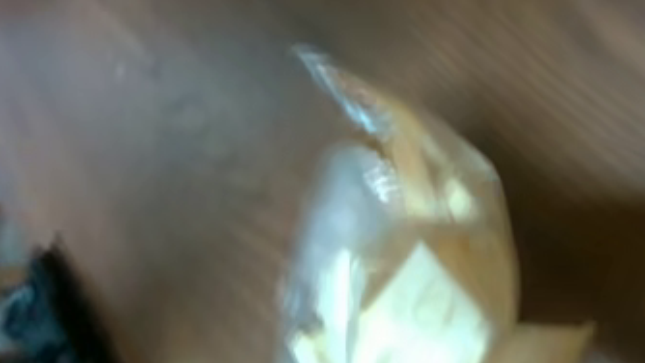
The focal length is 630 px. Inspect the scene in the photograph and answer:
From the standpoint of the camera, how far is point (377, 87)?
284 mm

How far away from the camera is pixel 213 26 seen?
37.9 cm

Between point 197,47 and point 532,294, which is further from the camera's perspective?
point 197,47

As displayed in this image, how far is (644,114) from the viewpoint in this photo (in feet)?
0.648

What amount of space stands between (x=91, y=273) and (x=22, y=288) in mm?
69

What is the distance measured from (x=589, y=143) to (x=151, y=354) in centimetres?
33.6

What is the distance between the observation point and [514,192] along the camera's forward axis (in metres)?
0.232

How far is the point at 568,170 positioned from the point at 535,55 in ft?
0.148

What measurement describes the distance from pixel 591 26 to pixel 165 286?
1.024 ft

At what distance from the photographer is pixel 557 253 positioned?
219 millimetres

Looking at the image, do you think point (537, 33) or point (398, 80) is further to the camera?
point (398, 80)

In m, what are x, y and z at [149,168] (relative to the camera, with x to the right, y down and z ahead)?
(-0.112, -0.007, 0.434)

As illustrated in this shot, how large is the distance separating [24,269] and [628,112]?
0.490 metres

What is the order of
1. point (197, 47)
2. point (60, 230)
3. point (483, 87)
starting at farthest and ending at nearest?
point (60, 230)
point (197, 47)
point (483, 87)

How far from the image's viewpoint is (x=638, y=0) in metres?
0.200

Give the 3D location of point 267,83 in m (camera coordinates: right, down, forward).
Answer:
(-0.027, -0.051, 0.342)

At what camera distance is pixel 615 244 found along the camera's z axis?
20.4 cm

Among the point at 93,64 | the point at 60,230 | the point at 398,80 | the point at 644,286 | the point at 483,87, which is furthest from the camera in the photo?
the point at 60,230

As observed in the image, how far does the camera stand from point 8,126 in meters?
0.620

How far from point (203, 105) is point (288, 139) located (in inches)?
3.17

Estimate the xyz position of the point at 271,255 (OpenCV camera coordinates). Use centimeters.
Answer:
(-2.6, 4.0, 34.1)

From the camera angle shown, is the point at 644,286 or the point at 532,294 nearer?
the point at 644,286

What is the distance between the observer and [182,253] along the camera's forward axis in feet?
1.329
